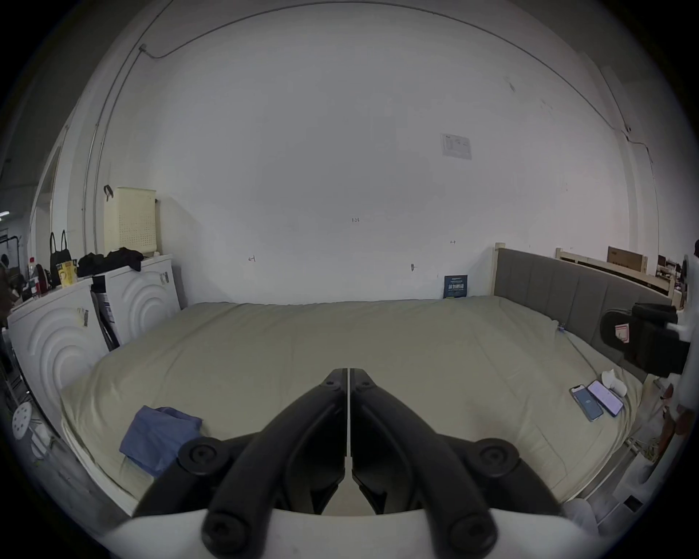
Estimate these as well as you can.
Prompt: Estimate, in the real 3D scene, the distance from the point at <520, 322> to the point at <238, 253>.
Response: 1586 millimetres

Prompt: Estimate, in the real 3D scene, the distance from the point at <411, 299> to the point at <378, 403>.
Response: 1187 millimetres

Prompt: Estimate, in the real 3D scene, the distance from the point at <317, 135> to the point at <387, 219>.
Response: 659 millimetres

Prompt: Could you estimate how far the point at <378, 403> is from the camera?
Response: 74 millimetres

